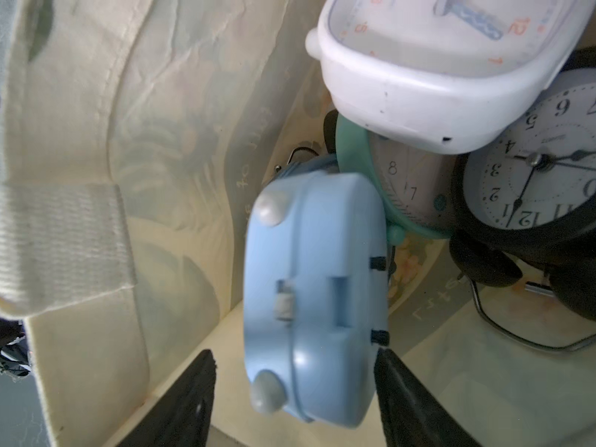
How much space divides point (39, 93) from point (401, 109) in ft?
0.41

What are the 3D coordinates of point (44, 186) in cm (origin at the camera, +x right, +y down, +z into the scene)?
(-8.2, -1.1, 7.9)

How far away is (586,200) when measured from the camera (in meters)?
0.09

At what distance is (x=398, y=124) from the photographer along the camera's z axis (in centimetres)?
10.8

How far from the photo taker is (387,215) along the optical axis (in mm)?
145

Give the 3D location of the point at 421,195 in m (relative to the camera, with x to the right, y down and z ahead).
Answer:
(0.072, -0.015, 0.148)

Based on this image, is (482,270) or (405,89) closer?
(405,89)

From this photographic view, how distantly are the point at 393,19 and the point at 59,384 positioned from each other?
0.558 feet

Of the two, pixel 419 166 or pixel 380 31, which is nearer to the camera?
pixel 380 31

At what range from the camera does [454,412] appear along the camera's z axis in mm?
120

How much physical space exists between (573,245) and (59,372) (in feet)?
0.59

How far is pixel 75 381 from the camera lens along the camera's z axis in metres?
0.08

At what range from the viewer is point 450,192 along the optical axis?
152mm

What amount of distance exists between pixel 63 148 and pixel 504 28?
0.538 ft

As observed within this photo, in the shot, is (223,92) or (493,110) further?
(223,92)

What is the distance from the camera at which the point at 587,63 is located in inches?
3.90

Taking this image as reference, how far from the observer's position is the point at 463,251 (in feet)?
0.45
